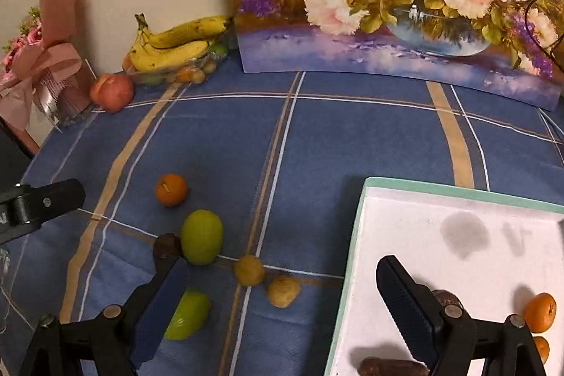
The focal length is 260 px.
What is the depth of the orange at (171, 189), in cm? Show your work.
Actual span ~ 3.5 cm
Edge pixels: (166, 206), (176, 174)
Span in the image = sqrt((176 - 166)**2 + (206 - 174)**2) = 34 px
Depth = focal length * actual span / span in the image = 260 * 3.5 / 34 = 26.8 cm
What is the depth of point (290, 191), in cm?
25.6
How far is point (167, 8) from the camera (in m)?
0.375
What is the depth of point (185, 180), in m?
0.286
